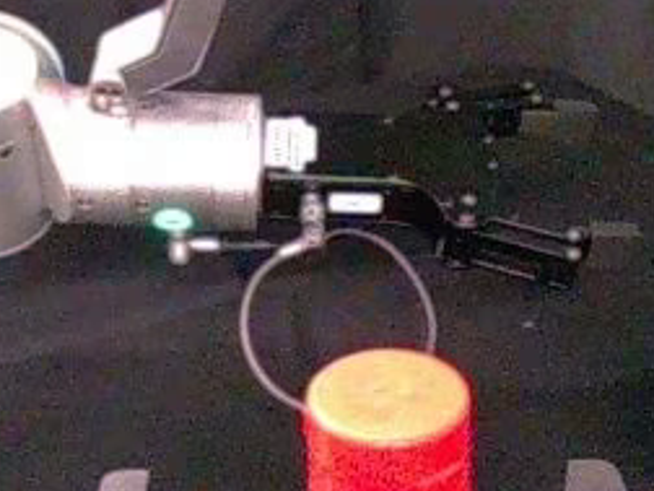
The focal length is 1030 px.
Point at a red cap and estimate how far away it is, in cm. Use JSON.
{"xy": [385, 419], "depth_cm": 17.2}
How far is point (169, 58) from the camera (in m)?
0.379
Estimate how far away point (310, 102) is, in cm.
84.7
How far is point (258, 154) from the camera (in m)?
0.408
